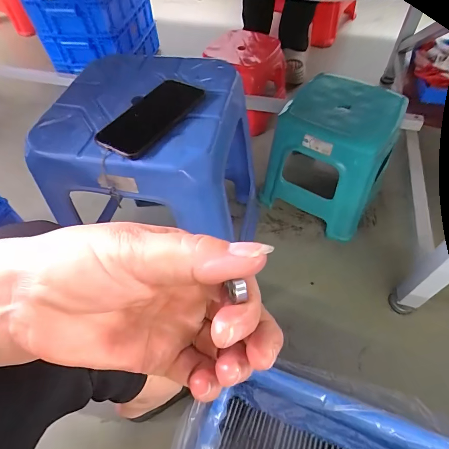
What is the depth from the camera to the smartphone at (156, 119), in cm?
43.1
